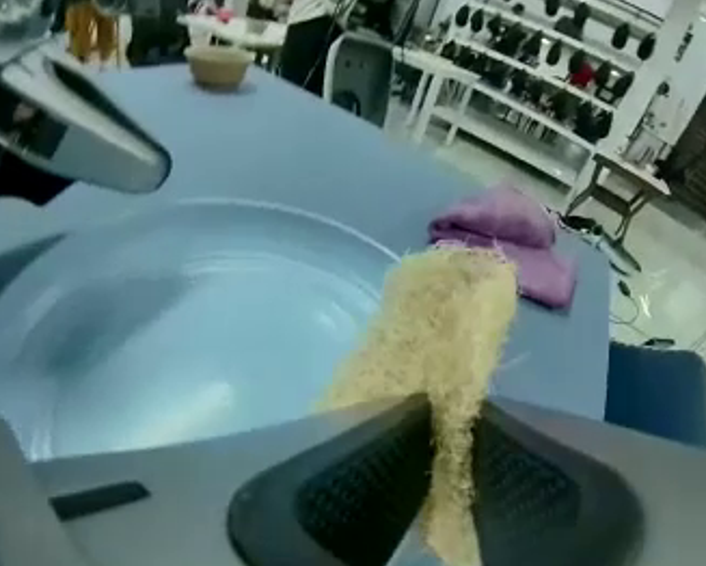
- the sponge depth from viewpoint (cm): 12.0
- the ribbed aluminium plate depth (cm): Ribbed aluminium plate not visible.
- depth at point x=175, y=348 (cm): 17.8
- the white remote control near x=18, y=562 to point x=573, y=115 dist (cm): White remote control not found.
